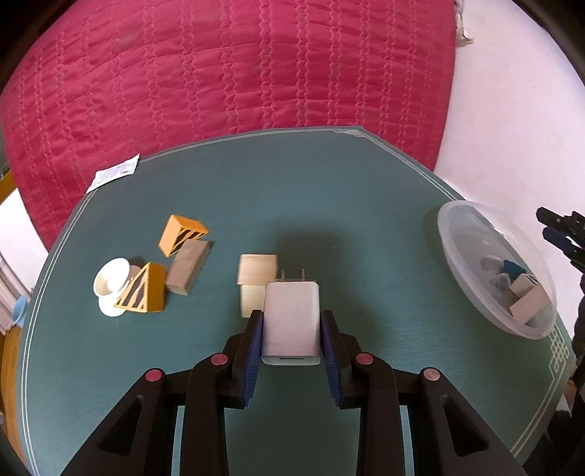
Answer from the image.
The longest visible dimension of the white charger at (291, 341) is 4.5 cm.
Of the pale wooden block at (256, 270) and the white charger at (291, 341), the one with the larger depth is the pale wooden block.
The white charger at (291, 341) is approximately 2.8 cm in width.
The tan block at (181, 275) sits 18.8 cm from the camera.
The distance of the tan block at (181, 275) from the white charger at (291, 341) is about 13.4 cm.
